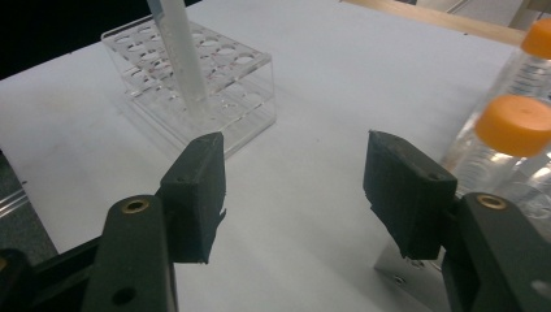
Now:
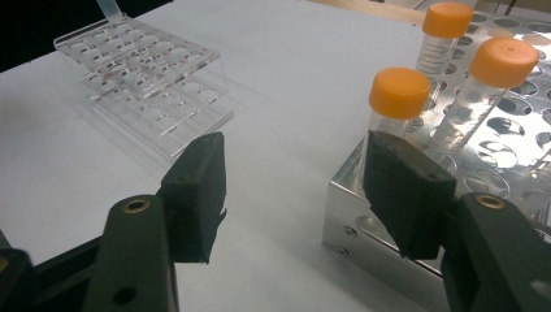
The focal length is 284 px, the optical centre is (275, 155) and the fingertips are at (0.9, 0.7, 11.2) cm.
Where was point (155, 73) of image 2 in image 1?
[202, 74]
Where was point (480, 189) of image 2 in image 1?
out of view
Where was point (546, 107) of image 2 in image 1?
out of view
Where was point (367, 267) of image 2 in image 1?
[424, 299]
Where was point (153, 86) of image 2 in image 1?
[199, 87]
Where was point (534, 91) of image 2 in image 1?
out of view
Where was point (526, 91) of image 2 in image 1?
out of view
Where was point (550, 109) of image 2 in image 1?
out of view
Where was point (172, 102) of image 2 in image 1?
[216, 104]
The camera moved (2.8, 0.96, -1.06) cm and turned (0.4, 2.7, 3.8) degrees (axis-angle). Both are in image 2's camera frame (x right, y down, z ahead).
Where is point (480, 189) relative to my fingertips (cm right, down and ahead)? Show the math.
In image 1: out of view, so can't triangulate
Estimated depth ≈ 13.3 cm
Right of the camera = (x - centre x) × depth / focal length = (480 - 275) × 13.3 / 284 = 9.6 cm
Down from the camera = (y - centre y) × depth / focal length = (189 - 155) × 13.3 / 284 = 1.6 cm
Offset = (right, down, depth) - fingertips = (9.6, 1.6, 13.3) - (0.9, 0.7, 11.2) = (8.7, 0.9, 2.1) cm
Between the fingers? no
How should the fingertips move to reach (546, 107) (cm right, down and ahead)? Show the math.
In image 1: out of view, so can't triangulate
Estimated depth ≈ 16.7 cm
Right of the camera ≈ 16.1 cm
Down from the camera ≈ -2.9 cm
Offset = (right, down, depth) - fingertips = (16.1, -2.9, 16.7) - (0.9, 0.7, 11.2) = (15.2, -3.6, 5.5) cm
Between the fingers? no
